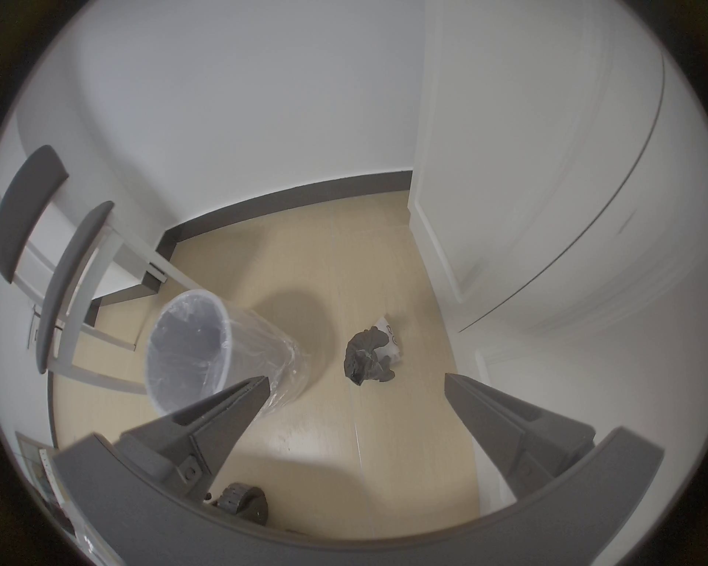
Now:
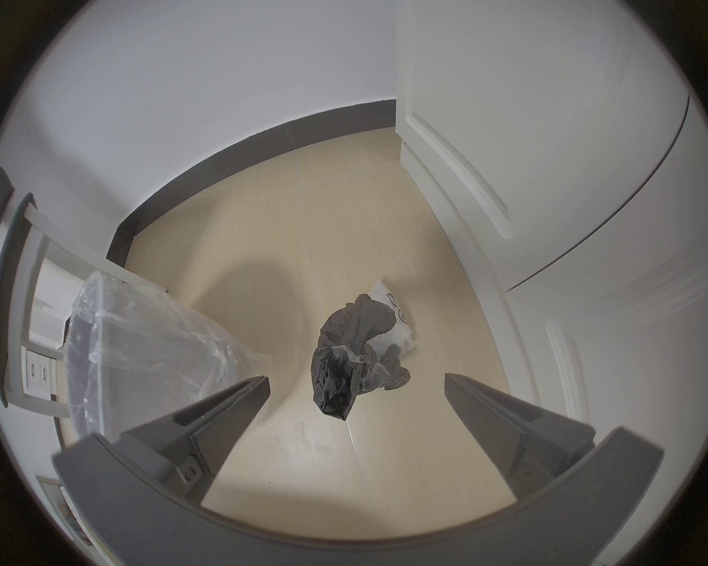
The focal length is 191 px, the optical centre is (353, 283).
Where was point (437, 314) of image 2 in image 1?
[418, 342]
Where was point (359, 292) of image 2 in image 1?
[371, 323]
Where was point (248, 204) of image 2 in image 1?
[291, 243]
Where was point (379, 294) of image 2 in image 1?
[382, 326]
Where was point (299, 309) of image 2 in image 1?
[328, 328]
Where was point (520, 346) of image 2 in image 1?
[466, 367]
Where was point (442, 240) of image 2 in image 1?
[429, 292]
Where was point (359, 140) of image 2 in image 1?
[380, 201]
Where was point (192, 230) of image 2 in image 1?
[241, 253]
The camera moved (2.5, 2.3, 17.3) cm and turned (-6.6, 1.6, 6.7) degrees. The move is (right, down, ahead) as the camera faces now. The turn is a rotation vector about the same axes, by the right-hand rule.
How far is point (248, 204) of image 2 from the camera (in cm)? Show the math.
Match in image 1: (291, 243)
Lens distortion: too large to triangulate
Estimated depth ≈ 44.1 cm
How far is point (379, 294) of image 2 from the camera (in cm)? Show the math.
Match in image 1: (382, 326)
Lens distortion: small
Without the rotation = (382, 326) rotated by (6.6, -1.6, -6.7) degrees = (380, 300)
Parallax in y = 300 - 294 = 6 px, too small to triangulate
Estimated depth ≈ 29.1 cm
